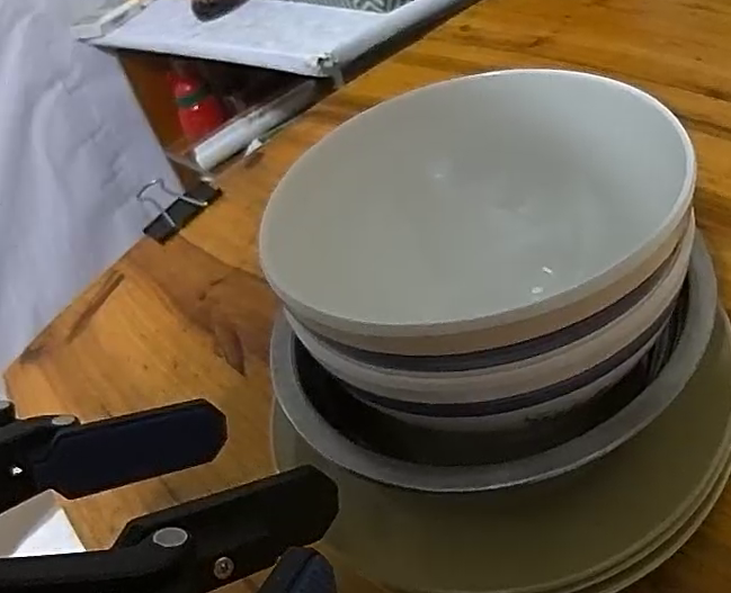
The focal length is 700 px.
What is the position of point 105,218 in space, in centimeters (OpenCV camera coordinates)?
(-48.0, -14.6, 119.8)

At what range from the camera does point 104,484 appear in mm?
177

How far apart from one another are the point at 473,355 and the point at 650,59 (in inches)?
12.98

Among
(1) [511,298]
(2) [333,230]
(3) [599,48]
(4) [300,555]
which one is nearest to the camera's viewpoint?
(4) [300,555]

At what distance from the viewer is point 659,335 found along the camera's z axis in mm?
152

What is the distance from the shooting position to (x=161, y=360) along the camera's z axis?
0.329 metres

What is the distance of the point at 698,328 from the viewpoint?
0.516 feet

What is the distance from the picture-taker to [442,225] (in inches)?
7.56

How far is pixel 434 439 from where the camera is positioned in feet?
0.526

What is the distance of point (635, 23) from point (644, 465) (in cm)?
37.0

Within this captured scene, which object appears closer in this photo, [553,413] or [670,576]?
[553,413]

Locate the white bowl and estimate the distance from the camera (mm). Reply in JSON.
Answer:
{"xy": [474, 203], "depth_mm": 196}

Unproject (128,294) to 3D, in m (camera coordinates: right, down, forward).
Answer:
(-0.137, -0.004, 0.383)

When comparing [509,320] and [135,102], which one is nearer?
[509,320]

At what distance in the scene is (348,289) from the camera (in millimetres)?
165

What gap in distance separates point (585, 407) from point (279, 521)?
73 mm

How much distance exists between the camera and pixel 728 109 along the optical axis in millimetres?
323

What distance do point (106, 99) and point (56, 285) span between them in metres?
0.331

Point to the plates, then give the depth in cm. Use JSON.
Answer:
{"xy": [559, 551], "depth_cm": 15.8}
